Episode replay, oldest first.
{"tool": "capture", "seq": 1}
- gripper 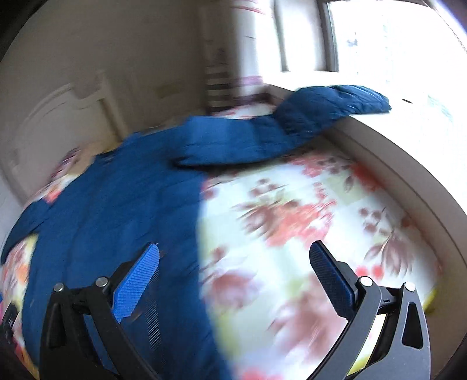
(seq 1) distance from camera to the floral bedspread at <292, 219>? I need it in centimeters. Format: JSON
{"result_cm": 20.8}
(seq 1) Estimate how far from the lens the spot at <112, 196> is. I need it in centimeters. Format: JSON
{"result_cm": 28.8}
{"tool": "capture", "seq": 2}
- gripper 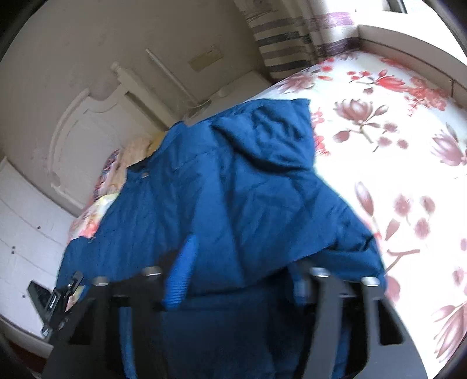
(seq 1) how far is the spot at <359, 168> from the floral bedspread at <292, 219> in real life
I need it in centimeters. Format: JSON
{"result_cm": 16.3}
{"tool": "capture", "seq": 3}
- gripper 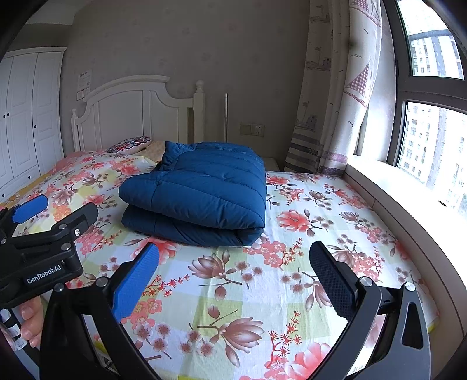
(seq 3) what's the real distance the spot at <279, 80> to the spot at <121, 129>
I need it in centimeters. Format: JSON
{"result_cm": 141.5}
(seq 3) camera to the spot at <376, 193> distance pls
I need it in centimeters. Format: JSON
{"result_cm": 52.6}
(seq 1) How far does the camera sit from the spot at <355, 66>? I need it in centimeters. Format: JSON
{"result_cm": 55.1}
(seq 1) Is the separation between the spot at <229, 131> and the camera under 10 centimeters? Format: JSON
{"result": false}
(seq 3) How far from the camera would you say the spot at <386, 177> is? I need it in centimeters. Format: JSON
{"result_cm": 61.1}
